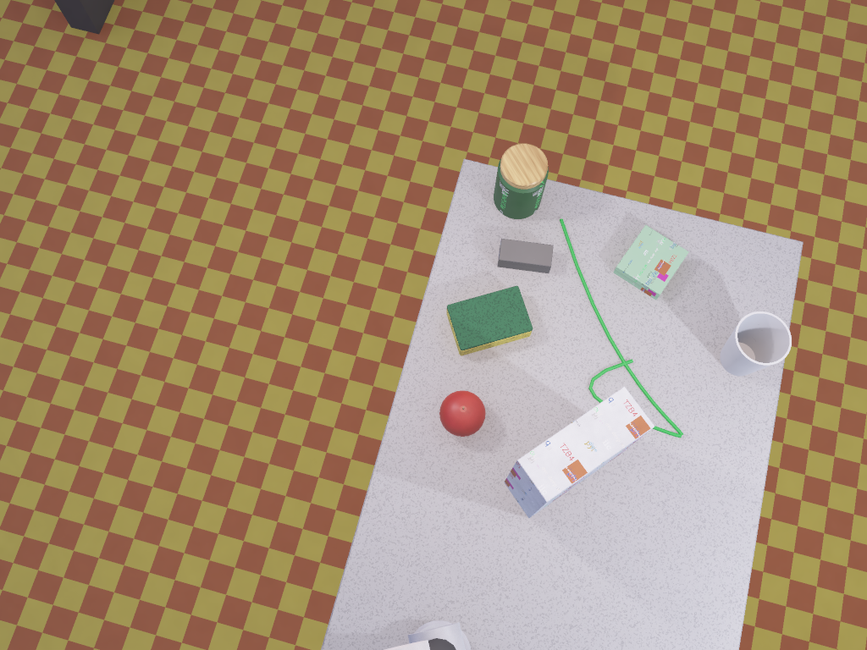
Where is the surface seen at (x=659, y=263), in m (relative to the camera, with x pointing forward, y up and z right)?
(1.361, 0.093, 0.345)

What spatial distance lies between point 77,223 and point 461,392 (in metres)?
1.282

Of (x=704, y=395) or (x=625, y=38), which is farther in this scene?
(x=625, y=38)

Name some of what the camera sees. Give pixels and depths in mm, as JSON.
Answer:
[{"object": "cup", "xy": [757, 343], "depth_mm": 1323}, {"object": "sponge", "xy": [488, 320], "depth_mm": 1323}]

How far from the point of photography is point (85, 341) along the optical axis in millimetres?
2047

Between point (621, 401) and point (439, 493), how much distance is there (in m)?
0.317

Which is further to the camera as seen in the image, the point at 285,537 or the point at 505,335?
the point at 285,537

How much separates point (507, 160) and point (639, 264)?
25.8cm

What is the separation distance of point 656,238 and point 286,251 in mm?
1015

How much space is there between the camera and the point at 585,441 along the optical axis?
1.099m

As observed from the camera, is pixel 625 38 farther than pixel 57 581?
Yes

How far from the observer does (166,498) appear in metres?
1.940

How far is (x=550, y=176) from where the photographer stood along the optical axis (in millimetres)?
2180

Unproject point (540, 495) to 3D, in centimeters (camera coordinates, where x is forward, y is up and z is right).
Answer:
(108.8, -20.8, 13.0)

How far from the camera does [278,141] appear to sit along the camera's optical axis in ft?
7.232

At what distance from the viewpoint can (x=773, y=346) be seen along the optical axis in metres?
1.286

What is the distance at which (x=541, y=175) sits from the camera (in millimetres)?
1302

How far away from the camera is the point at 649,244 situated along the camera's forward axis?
53.95 inches
